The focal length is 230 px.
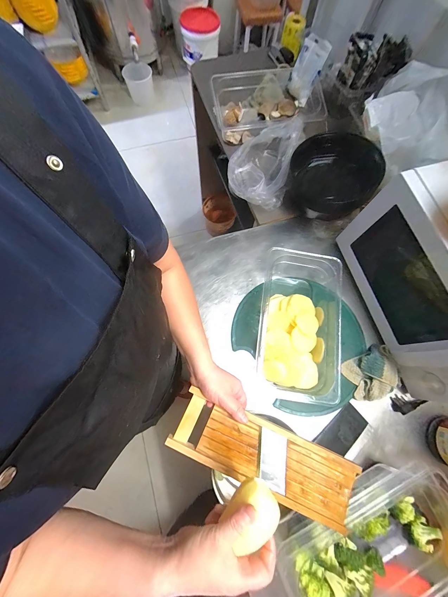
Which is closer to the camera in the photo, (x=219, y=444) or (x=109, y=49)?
(x=219, y=444)

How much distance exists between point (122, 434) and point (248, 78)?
102.0 cm

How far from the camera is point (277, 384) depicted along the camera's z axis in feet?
1.65

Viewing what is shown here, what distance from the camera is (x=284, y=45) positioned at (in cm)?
82.8

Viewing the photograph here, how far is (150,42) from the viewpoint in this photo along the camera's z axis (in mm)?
1785

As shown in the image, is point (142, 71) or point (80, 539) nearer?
point (80, 539)

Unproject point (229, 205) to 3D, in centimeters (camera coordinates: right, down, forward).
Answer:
(3.1, -55.8, 140.0)

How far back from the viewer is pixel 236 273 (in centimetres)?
63.0

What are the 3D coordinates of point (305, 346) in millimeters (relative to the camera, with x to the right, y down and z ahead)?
(186, 110, 533)

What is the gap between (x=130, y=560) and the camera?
0.25 meters

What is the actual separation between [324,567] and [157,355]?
51.2 centimetres

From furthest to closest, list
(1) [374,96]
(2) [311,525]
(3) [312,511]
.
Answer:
1. (1) [374,96]
2. (2) [311,525]
3. (3) [312,511]

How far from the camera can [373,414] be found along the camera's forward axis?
0.55m

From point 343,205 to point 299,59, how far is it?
0.56m

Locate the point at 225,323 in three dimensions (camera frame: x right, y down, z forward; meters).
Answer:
(0.003, 0.064, 0.595)

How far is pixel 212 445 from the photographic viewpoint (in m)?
0.38

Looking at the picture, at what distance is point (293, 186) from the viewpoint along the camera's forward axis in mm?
692

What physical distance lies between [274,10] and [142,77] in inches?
42.48

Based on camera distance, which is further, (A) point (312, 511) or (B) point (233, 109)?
(B) point (233, 109)

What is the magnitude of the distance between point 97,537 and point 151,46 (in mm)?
2757

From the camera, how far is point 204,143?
1213mm

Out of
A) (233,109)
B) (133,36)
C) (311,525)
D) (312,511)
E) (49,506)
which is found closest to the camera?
(49,506)

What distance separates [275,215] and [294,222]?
0.06 m
